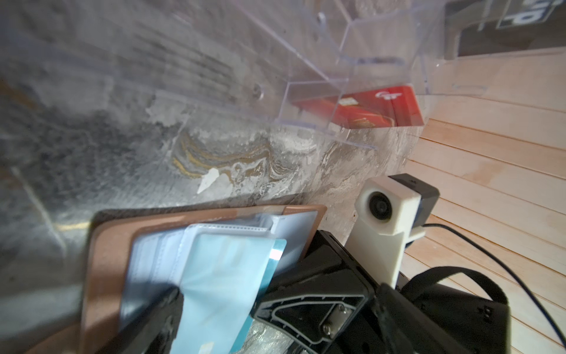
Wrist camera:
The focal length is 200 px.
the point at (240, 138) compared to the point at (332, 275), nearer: the point at (240, 138)
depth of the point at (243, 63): 80 mm
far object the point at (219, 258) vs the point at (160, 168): the point at (219, 258)
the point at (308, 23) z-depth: 96 mm
